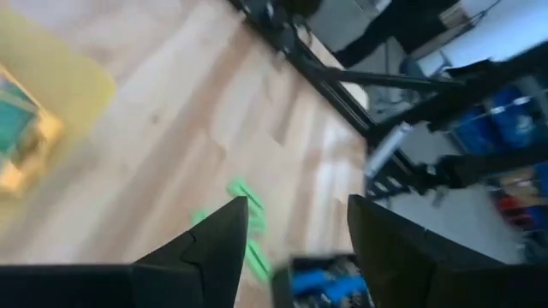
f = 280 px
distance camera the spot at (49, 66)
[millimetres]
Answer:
About 278 millimetres.
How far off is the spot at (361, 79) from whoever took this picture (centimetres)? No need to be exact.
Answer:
About 59 centimetres.
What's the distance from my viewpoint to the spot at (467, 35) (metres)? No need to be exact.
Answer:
About 3.30 metres.
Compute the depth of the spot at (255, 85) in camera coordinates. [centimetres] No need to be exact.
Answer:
About 50 centimetres.
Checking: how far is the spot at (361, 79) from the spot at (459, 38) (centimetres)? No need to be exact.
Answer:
About 368 centimetres.
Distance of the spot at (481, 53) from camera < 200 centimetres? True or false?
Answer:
False.
